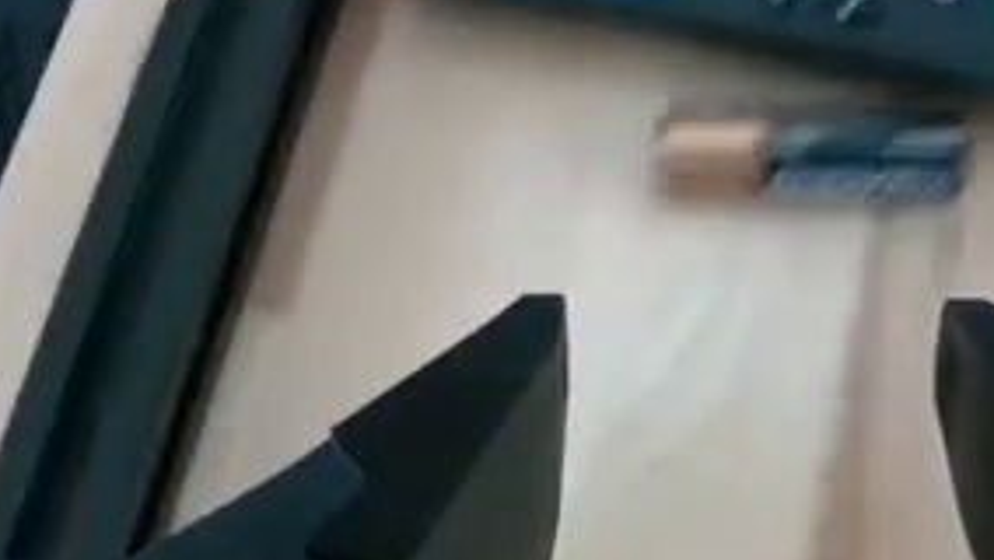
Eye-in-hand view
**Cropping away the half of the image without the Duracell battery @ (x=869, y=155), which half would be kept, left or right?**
right

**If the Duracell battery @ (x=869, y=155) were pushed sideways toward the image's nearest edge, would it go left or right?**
right

